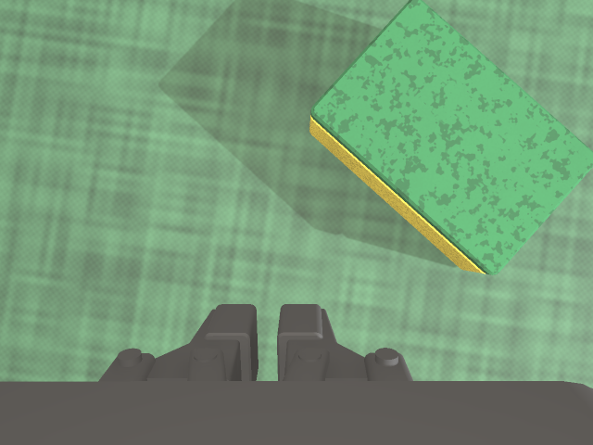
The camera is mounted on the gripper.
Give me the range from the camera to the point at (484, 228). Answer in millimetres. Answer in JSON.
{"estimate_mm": 175}
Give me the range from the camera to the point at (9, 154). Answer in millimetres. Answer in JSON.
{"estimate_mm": 212}
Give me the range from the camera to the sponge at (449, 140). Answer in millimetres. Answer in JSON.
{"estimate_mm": 177}
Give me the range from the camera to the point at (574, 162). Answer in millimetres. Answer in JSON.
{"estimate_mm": 176}
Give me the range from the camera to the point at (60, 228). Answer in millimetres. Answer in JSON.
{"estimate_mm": 210}
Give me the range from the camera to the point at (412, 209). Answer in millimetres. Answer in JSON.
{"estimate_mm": 183}
